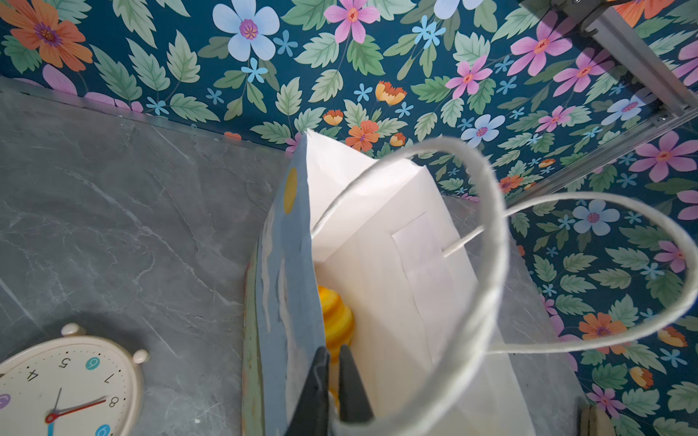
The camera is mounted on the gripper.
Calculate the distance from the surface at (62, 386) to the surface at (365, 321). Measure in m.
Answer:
distance from the surface at (62, 386) to the surface at (365, 321) is roughly 0.290 m
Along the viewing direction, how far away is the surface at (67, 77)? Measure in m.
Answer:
The surface at (67, 77) sits 0.375 m from the camera.
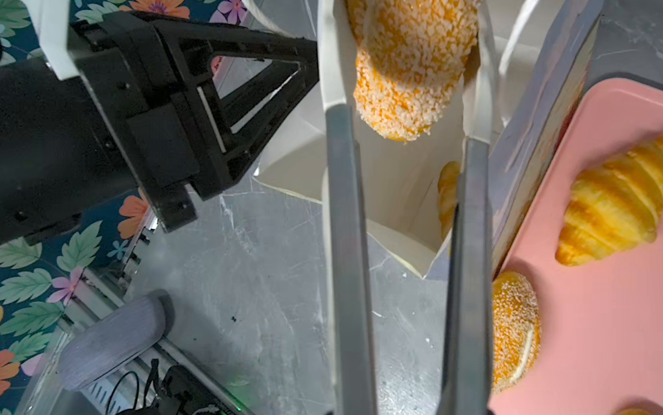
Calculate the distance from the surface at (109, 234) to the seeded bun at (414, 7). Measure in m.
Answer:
distance from the surface at (109, 234) to the seeded bun at (414, 7) is roughly 0.688 m
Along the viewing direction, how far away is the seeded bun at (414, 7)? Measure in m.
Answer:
The seeded bun at (414, 7) sits 0.111 m from the camera.
